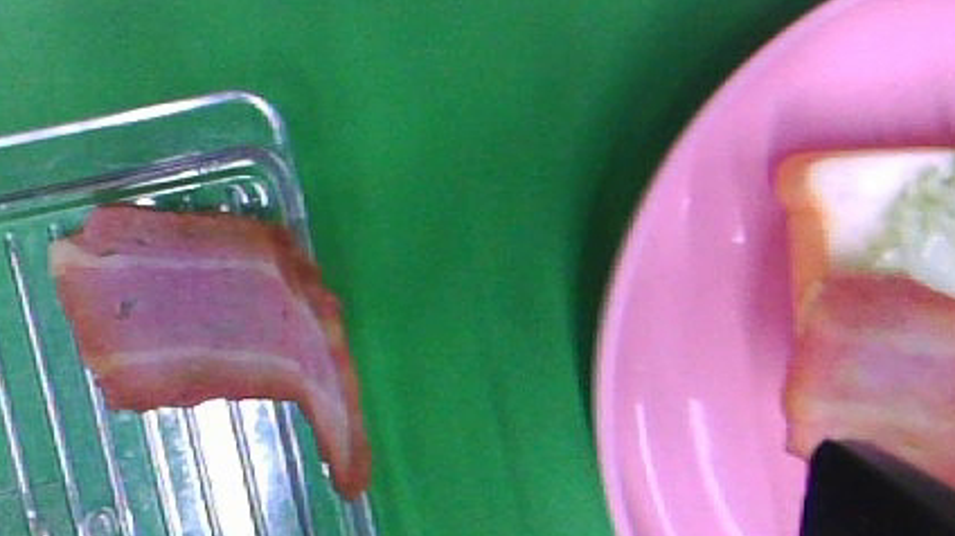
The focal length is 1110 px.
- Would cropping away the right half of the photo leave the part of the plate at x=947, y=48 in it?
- no
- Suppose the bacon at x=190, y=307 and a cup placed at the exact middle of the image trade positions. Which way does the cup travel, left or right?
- left
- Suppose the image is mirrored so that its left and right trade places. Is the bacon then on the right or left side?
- right
